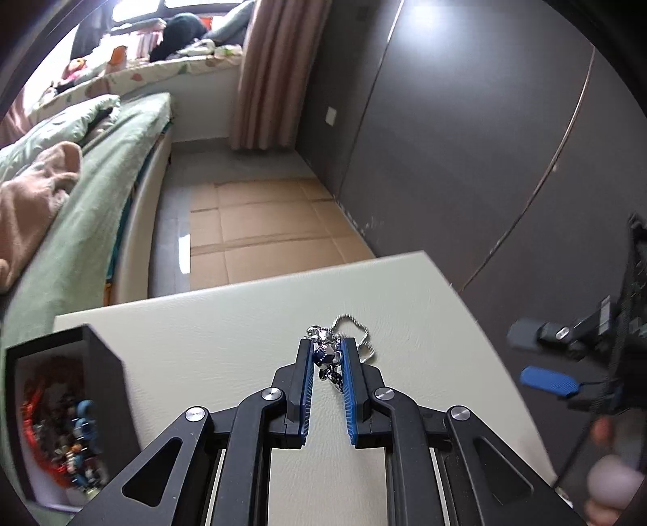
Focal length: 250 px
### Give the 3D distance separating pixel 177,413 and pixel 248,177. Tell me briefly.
Around 49.5 inches, point to point.

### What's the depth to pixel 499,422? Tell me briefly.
Its depth is about 6.7 inches.

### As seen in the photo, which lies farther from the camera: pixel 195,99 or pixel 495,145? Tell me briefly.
Farther: pixel 195,99

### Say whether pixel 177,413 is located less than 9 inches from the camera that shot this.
yes

